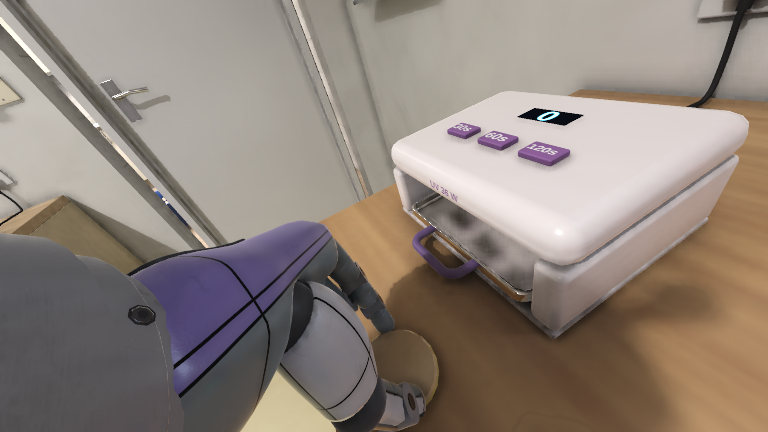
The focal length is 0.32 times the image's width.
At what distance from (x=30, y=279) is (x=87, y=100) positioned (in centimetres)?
142.5

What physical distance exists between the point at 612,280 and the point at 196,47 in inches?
56.73

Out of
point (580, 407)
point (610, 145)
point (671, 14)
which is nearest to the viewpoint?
point (580, 407)

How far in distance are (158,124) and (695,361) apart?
153.9cm

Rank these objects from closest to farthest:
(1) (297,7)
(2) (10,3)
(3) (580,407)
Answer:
(3) (580,407) → (2) (10,3) → (1) (297,7)

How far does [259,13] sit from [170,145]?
0.668 metres

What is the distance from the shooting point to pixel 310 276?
0.099 metres

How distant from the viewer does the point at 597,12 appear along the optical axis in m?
0.407

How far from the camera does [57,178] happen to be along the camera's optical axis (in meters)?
0.968

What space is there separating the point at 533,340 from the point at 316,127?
1402 mm

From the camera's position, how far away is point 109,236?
1.099 metres

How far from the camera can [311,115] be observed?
4.455 ft

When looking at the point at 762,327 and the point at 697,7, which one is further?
the point at 697,7

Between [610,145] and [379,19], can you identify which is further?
[379,19]

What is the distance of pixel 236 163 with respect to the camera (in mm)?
1307

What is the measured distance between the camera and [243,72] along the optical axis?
1164 mm

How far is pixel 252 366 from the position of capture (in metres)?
0.060

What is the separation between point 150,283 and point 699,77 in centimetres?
57.2

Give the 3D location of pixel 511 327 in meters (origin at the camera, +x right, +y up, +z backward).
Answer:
(0.089, -0.078, -0.189)

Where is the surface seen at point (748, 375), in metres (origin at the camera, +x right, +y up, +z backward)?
(0.186, -0.082, -0.138)

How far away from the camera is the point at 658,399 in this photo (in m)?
0.140

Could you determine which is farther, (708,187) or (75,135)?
(75,135)

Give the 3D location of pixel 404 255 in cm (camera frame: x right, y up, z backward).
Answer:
(2.1, -4.0, -27.2)
